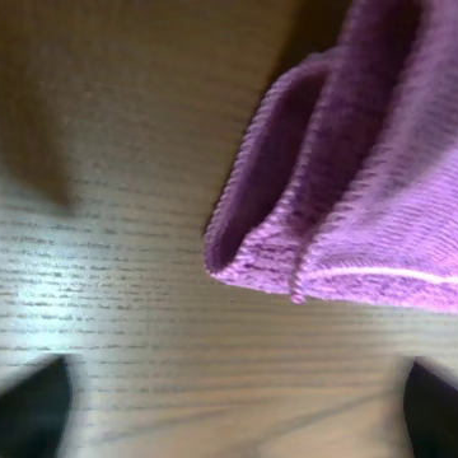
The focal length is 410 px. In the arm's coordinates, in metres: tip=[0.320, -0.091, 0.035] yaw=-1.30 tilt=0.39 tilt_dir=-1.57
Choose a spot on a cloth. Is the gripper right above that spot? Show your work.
Cloth: pixel (431, 186)
Going straight down, the gripper lands at: (175, 260)
Offset right in the picture: about 0.079 m
Offset up in the picture: about 0.023 m
Picture right, in the arm's axes = (cos(yaw), sin(yaw)) = (cos(-1.30), sin(-1.30)) = (0.267, -0.964)
Picture up, in the arm's axes = (-sin(yaw), cos(yaw)) = (0.964, 0.267)
Move = offset right * picture right + offset up * picture up = 0.079 * (0.267, -0.964) + 0.023 * (0.964, 0.267) = (0.043, -0.070) m
Goal = tip + move = (0.320, -0.091) + (0.043, -0.070) = (0.363, -0.161) m
Length of the move = sqrt(0.043^2 + (-0.070)^2) = 0.082 m
Lined up (within 0.02 m)? 0.082 >= 0.02, so no
